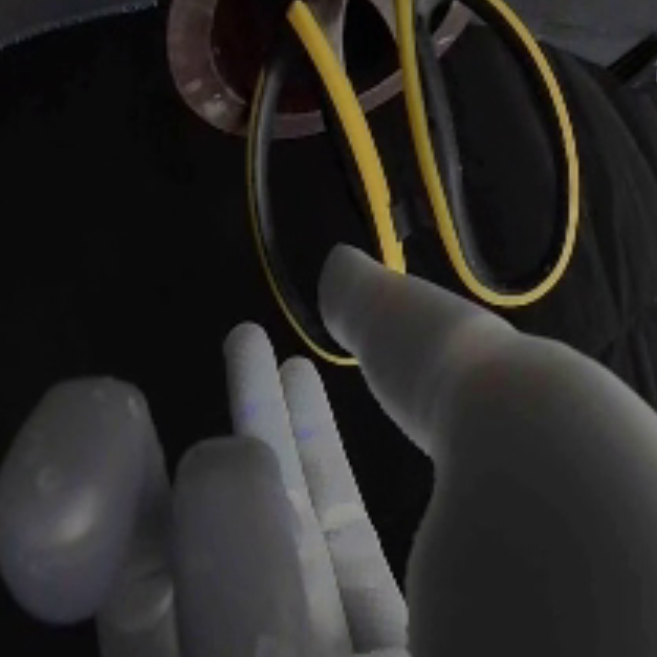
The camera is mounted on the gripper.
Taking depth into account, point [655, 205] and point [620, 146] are 22cm apart.
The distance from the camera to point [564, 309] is 74cm.
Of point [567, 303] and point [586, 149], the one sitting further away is point [586, 149].
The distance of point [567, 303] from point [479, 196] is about 26cm.
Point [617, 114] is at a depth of 109cm.
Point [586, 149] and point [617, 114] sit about 36cm from each other.
